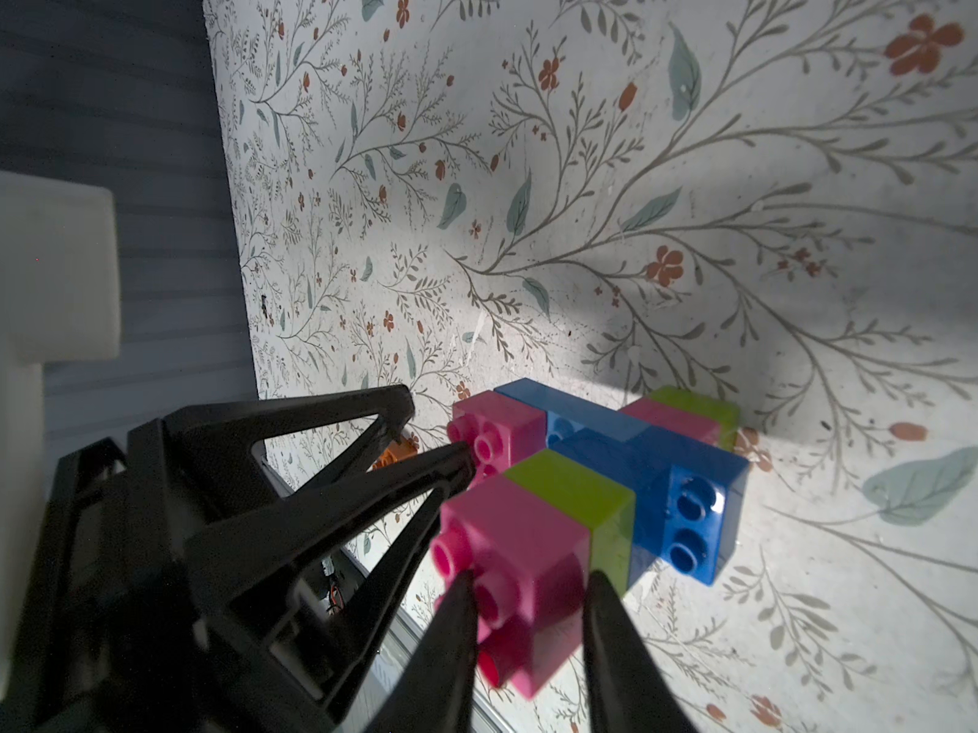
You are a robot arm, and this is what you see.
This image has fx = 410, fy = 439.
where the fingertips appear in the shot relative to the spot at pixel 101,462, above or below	below
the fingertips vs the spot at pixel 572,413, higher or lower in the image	lower
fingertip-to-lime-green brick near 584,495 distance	23 mm
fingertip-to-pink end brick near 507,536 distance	17 mm
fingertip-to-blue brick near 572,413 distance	62 mm
